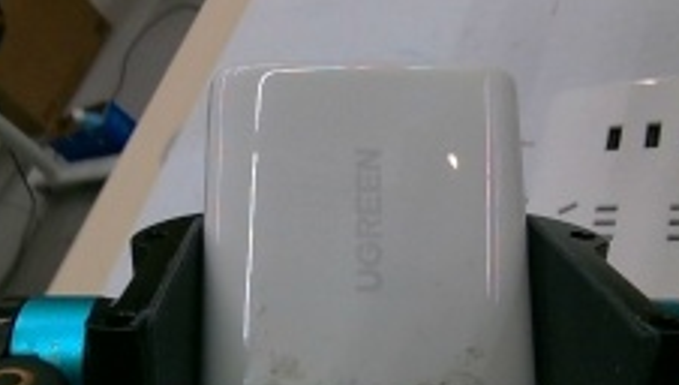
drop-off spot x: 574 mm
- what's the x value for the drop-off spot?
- the drop-off spot's x value is 574 mm.
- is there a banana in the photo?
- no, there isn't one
- please estimate depth for pixel <310, 209>
Report lengths in cm. Return JSON.
- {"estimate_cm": 8.6}
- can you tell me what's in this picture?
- a gripper with black jaws is holding a white ugreen charger over a light-coloured table, with a white power strip off to the right.
- Of the two, pixel <650, 130> and the white USB charger at <365, 251>, which one is farther back? Return JSON.
- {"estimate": "pixel <650, 130>"}
